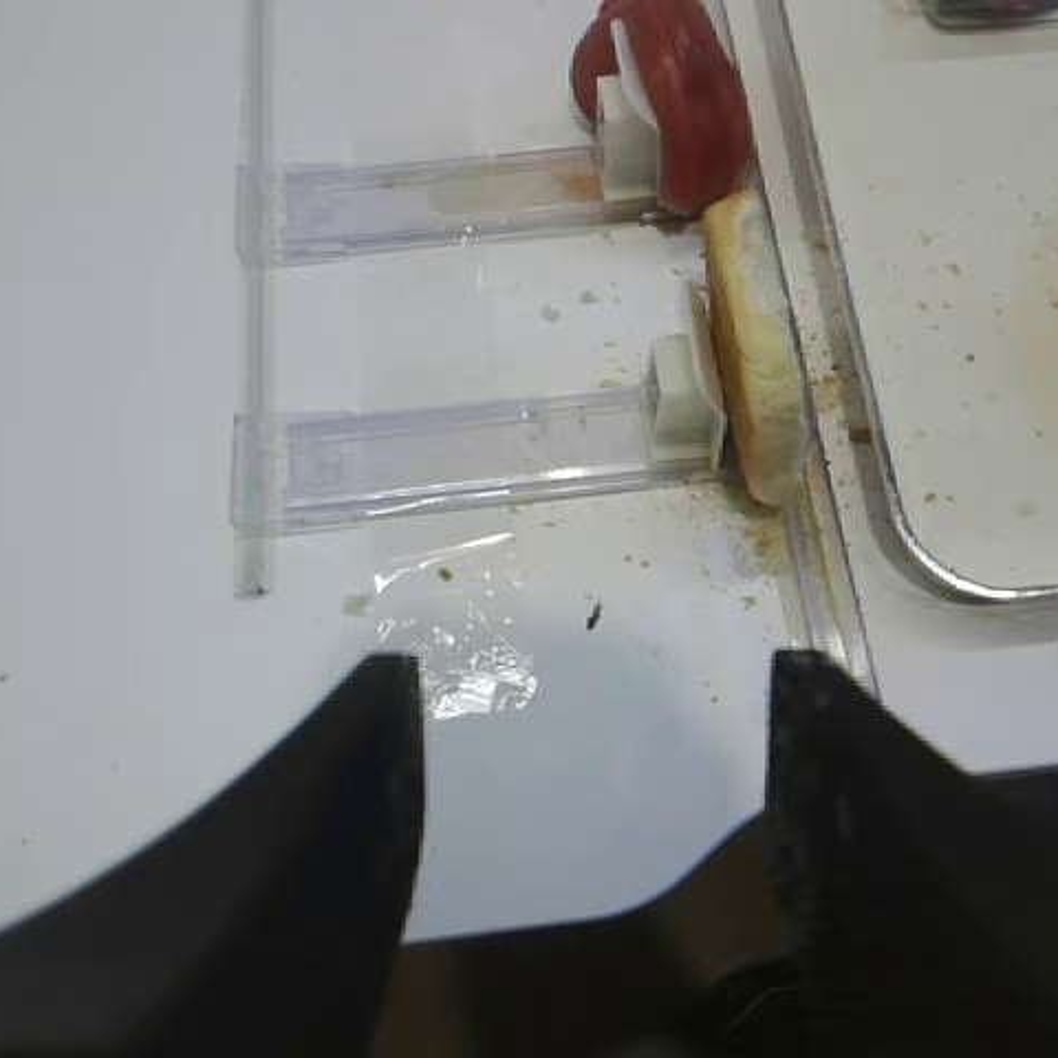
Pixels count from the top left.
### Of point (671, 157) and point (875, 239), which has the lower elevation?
Point (875, 239)

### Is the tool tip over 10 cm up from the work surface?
Yes

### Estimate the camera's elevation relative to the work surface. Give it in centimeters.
About 31.7 cm

